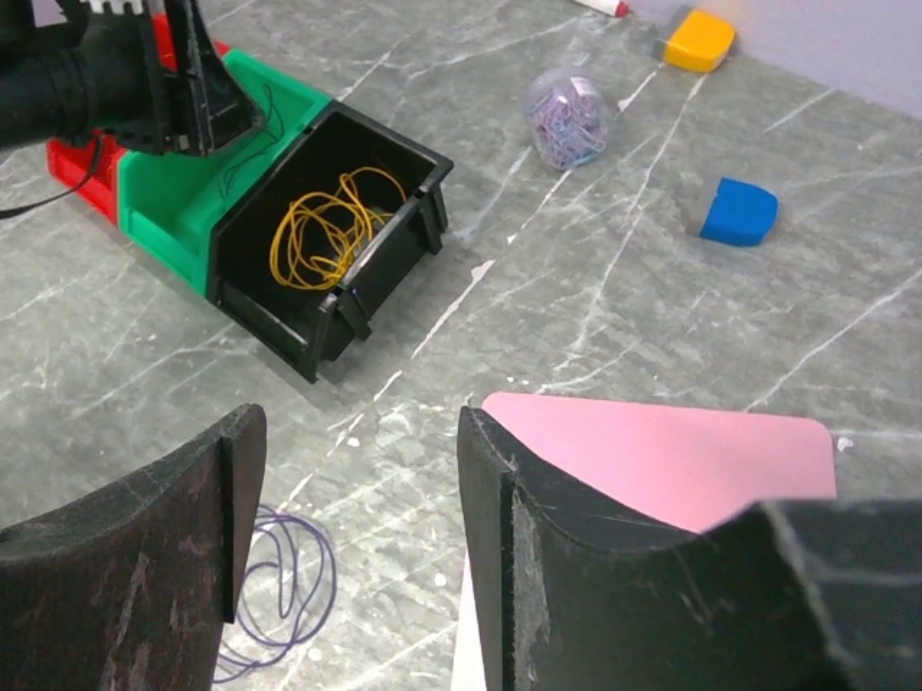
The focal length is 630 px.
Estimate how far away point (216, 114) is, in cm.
42.5
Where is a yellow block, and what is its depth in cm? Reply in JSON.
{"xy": [700, 38], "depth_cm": 50.3}
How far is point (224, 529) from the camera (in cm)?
11.0
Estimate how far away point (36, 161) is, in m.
0.652
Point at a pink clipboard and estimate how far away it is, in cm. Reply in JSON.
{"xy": [672, 454], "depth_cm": 40.4}
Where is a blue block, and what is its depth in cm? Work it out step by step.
Location: (739, 212)
Opposite edges: (726, 243), (744, 181)
Apparent size = sqrt((744 - 726)^2 + (243 - 181)^2) = 65 px
Real size ≈ 4.7 cm
Distance from the camera = focal length * real size / apparent size = 630 * 4.7 / 65 = 45.6 cm
